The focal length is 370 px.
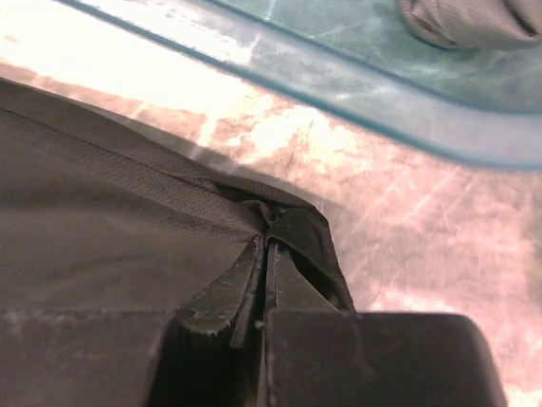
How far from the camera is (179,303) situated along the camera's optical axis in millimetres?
202

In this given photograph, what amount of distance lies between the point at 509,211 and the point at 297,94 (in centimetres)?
11.8

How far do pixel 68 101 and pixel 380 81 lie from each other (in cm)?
14.4

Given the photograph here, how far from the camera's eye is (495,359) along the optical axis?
19.8cm

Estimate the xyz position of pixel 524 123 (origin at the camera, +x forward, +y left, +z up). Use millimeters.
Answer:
(166, -117, 37)

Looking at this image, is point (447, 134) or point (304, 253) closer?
point (304, 253)

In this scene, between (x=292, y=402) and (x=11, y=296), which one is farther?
(x=11, y=296)

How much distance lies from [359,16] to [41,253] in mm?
197

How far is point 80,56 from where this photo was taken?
169mm

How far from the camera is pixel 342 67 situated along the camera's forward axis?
16.5 cm

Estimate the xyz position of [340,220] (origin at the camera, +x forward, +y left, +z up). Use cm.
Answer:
(18.3, -3.4, -0.8)

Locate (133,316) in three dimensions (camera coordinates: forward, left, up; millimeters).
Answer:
(34, 12, -10)

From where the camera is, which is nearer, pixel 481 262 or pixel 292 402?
pixel 292 402

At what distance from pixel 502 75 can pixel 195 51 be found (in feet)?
0.453

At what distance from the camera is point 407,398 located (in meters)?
0.029

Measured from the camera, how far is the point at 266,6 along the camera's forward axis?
160 mm

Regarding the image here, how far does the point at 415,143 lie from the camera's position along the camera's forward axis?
0.563 ft

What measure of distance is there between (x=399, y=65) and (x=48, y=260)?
201 millimetres

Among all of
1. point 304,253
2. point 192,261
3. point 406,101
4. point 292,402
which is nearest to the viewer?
point 292,402

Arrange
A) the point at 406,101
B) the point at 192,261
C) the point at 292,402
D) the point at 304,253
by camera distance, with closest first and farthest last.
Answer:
the point at 292,402, the point at 304,253, the point at 406,101, the point at 192,261

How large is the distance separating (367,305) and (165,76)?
0.150 meters

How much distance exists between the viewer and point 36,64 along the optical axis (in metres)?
0.171

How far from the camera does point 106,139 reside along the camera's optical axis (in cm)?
17.3
